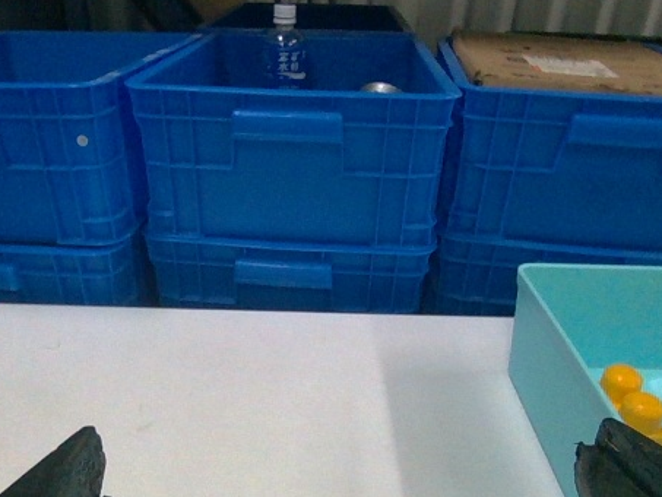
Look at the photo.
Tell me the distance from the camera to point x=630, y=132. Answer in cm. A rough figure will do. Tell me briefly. Looks like 58cm.
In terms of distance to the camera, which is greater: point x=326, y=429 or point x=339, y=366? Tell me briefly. Looks like point x=339, y=366.
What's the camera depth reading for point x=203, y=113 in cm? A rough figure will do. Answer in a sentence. It's roughly 56cm from the lens.
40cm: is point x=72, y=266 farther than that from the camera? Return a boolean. True
